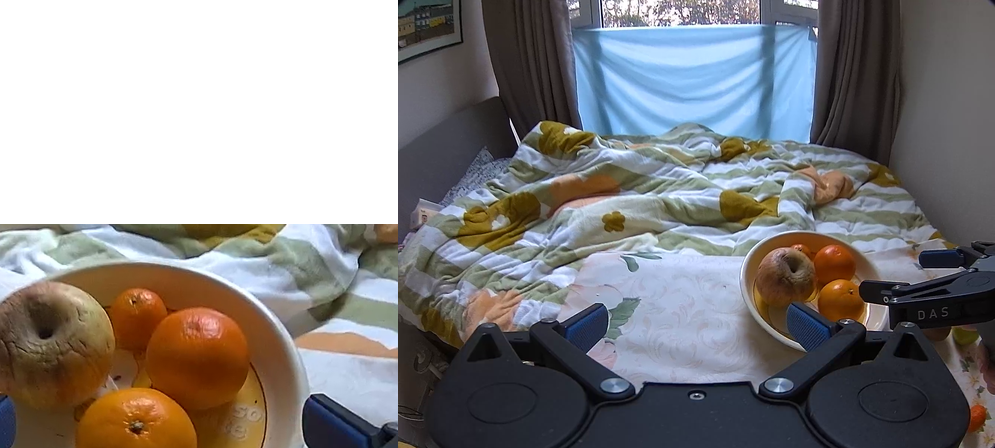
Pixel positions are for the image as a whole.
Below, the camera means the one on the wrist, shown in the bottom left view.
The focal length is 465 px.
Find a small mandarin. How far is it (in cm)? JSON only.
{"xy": [138, 318], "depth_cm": 27.3}
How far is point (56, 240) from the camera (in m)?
0.683
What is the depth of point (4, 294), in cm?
33.6
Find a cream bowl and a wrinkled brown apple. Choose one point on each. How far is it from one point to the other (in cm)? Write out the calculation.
Cream bowl: pixel (286, 343), depth ≈ 25.0 cm
Wrinkled brown apple: pixel (50, 346), depth ≈ 22.1 cm
Gap across the image ≈ 12.4 cm
Depth gap = 25.0 - 22.1 = 2.9 cm
Straight-line distance = sqrt(gap across the image^2 + depth gap^2) = sqrt(12.4^2 + 2.9^2) = 12.7 cm
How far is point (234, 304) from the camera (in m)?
0.282
